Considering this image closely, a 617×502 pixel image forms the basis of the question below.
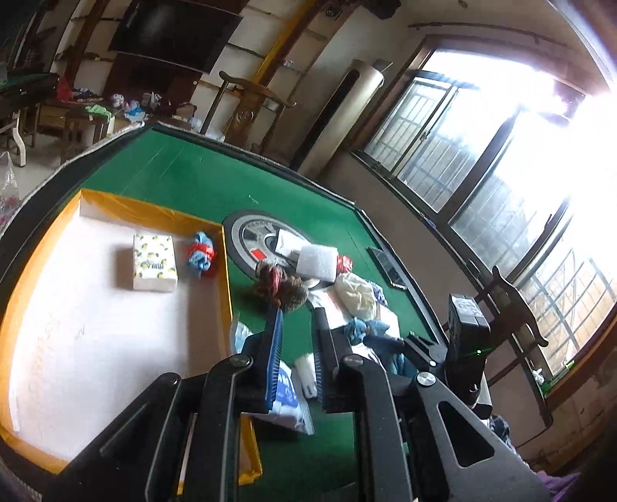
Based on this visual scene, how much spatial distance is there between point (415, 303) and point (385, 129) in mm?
2132

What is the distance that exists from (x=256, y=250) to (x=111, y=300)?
0.25 m

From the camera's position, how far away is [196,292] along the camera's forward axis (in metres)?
0.27

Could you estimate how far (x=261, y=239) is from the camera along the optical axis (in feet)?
1.41

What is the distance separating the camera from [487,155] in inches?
41.01

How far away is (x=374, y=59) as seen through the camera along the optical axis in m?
1.74

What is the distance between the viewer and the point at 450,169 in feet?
4.54

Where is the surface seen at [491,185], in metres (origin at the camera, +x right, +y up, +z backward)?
(1.189, 0.421, -1.040)

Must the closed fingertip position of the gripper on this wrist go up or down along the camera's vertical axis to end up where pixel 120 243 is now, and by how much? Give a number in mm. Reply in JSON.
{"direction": "up", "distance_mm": 49}

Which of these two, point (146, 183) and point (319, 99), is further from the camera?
point (319, 99)

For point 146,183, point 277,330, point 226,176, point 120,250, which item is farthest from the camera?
point 226,176

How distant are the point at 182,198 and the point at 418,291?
0.67 meters

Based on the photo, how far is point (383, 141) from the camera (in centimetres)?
211.5

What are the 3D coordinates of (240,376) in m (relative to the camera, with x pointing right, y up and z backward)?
(-0.018, -0.040, -0.070)

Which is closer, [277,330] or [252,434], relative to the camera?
[277,330]

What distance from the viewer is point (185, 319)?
23.4 centimetres

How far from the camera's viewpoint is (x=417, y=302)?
0.60 metres

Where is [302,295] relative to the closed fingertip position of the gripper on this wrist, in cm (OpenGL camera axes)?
(0.8, -1.9, -18.4)

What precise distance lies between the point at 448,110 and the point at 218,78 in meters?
2.12

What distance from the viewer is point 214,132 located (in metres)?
2.07

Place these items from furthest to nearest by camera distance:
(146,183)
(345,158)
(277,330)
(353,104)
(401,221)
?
1. (345,158)
2. (353,104)
3. (401,221)
4. (146,183)
5. (277,330)

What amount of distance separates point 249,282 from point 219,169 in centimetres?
37.2

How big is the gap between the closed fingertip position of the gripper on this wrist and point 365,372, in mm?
65

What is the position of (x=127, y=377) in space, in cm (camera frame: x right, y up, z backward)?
(-15.0, -10.9, -15.2)

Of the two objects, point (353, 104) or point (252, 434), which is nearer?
point (252, 434)

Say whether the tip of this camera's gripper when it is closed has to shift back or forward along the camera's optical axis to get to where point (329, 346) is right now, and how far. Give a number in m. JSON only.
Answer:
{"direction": "back", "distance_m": 0.040}

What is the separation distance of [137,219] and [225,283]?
16.0cm
